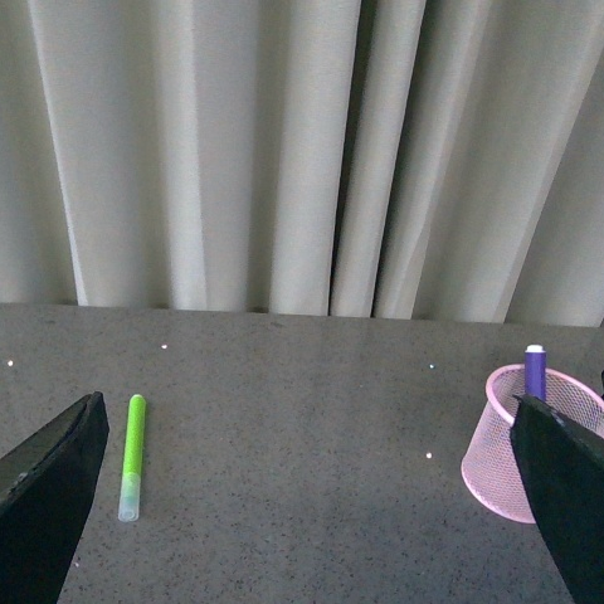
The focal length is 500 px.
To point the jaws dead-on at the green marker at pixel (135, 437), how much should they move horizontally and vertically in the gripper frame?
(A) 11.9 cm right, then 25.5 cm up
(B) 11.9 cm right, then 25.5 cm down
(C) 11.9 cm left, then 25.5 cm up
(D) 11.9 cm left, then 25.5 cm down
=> D
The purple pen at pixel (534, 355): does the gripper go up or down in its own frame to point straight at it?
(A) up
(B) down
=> B
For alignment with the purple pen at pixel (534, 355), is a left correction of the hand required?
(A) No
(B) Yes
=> A
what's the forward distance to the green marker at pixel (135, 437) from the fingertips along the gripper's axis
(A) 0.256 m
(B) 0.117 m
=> A
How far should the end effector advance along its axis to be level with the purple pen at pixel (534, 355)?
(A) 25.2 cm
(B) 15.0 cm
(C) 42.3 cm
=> A
